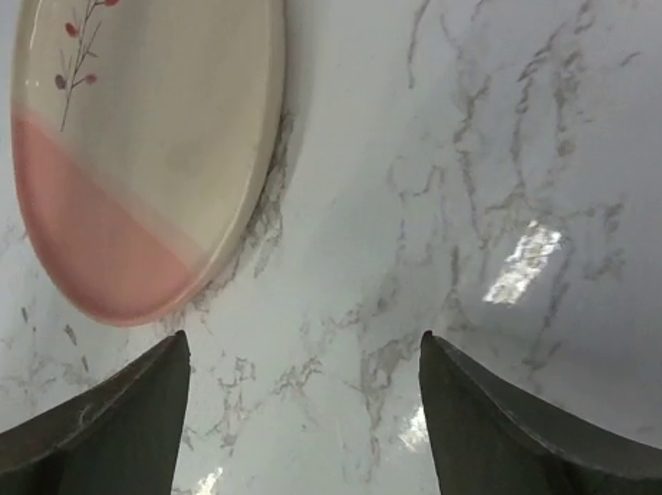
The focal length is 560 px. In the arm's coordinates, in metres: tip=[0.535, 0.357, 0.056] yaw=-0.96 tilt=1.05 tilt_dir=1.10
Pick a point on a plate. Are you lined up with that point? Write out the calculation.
Plate: at (147, 82)
Where the gripper would land if lowered vertically: (378, 337)
Error right in the picture ≈ -0.122 m
Error up in the picture ≈ 0.108 m
Picture right, in the arm's axes = (cos(yaw), sin(yaw)) = (cos(-0.96), sin(-0.96)) = (0.574, -0.819)
Picture up, in the arm's axes = (-sin(yaw), cos(yaw)) = (0.819, 0.574)
Move = error right × picture right + error up × picture up = -0.122 × (0.574, -0.819) + 0.108 × (0.819, 0.574) = (0.018, 0.162) m
Target = tip + move = (0.535, 0.357) + (0.018, 0.162) = (0.553, 0.519) m
Distance to move = √(0.018² + 0.162²) = 0.163 m
Lined up (within 0.02 m)? 0.163 ≥ 0.02, so no
